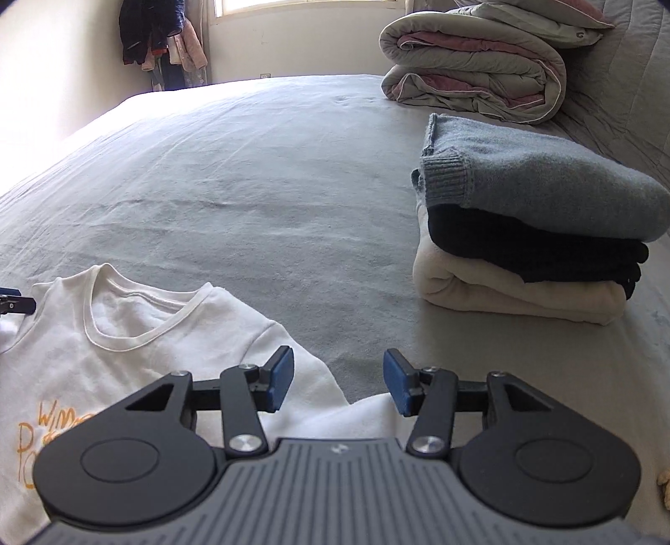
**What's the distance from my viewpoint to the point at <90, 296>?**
Depth: 24.1cm.

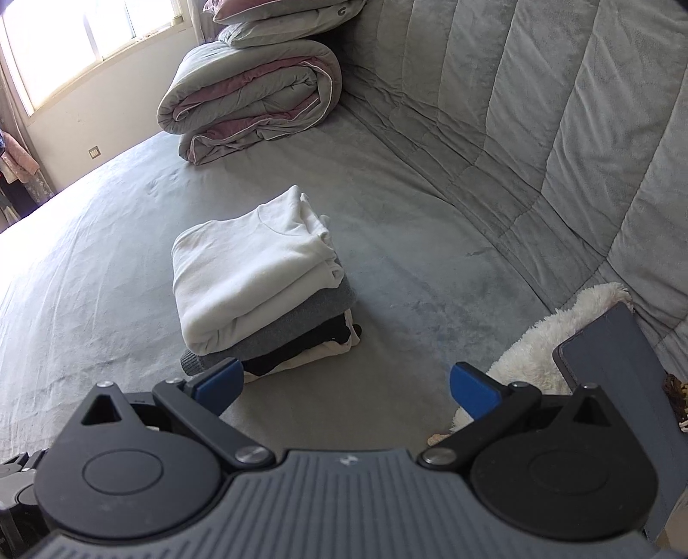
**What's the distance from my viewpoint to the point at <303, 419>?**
Depth: 36.0cm.

